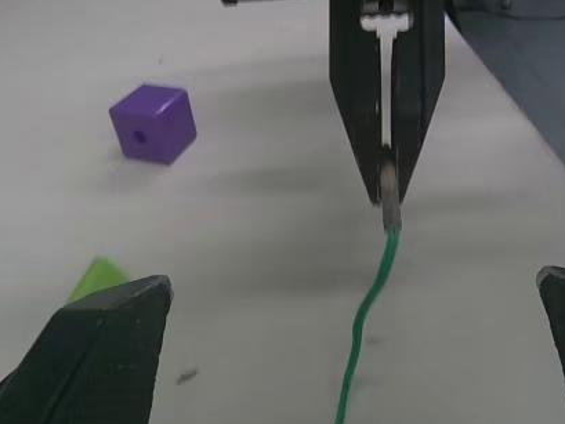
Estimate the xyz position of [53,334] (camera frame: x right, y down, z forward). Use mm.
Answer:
(-30, 16, 72)

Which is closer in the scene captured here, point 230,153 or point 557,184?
point 557,184

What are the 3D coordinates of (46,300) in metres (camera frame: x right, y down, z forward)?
(-0.093, 0.035, 0.215)

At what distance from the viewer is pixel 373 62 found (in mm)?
166

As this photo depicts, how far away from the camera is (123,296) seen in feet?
0.277

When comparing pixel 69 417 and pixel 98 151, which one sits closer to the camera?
pixel 69 417

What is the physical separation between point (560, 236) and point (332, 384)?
4.39 inches

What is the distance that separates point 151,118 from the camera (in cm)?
26.4

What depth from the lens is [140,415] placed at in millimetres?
84

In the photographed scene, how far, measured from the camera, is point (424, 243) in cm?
21.2

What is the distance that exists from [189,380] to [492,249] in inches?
4.82

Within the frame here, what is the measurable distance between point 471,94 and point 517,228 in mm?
113

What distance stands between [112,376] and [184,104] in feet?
0.729

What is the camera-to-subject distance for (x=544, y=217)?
0.218 metres

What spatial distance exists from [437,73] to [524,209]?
93mm

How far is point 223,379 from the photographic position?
175 millimetres

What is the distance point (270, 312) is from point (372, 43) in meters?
0.097

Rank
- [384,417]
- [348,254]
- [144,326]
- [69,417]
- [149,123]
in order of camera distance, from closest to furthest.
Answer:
[69,417], [144,326], [384,417], [348,254], [149,123]

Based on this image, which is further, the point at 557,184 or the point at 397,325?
the point at 557,184

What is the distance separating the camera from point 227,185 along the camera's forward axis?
0.851ft

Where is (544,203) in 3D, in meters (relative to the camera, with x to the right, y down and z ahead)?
(0.111, -0.004, 0.224)

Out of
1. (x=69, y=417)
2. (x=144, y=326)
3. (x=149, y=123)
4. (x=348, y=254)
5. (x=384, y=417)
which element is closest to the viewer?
(x=69, y=417)

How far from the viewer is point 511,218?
219 millimetres
